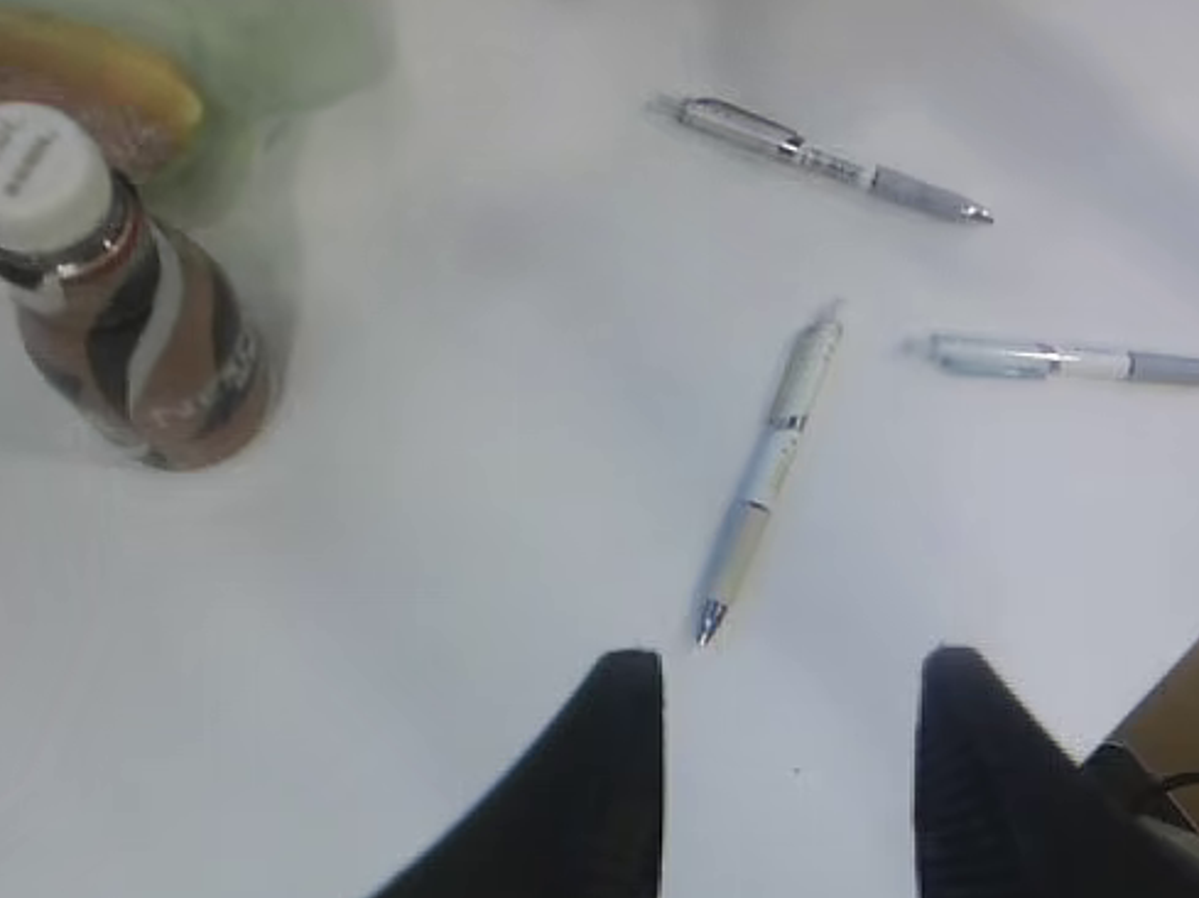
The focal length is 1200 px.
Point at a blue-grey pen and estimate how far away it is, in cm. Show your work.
Location: (712, 116)
Opposite edges: (671, 101), (991, 220)
Span in pixels = √((991 − 671)² + (220 − 101)²) = 341 px
Physical span ≈ 14.3 cm
Depth = focal length × physical span / span in pixels = 1200 × 14.3 / 341 = 50.3 cm
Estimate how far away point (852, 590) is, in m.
0.452
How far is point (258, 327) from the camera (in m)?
0.437
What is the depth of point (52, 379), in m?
0.345
